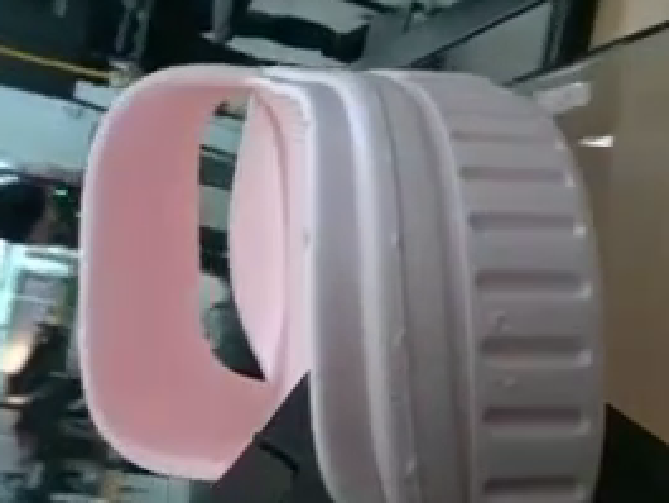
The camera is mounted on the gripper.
Question: is pixel x=410, y=294 further away than 18 cm from cam
Answer: No

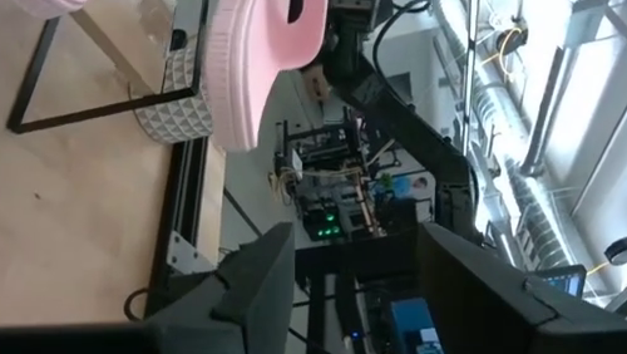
Question: is pixel x=322, y=152 further away than 200 cm from cam
Answer: Yes

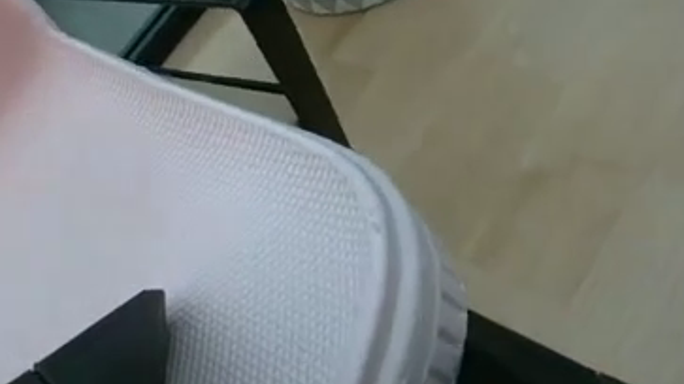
Question: is pixel x=424, y=309 further away than 10 cm from cam
Answer: No

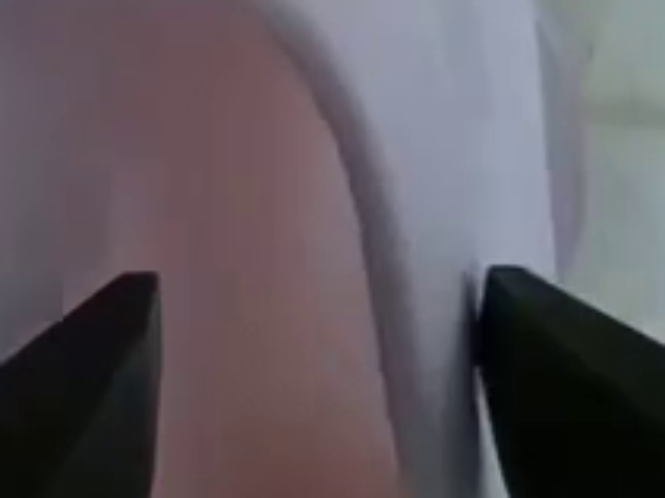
Question: is pixel x=575, y=310 further away than 21 cm from cam
Answer: No

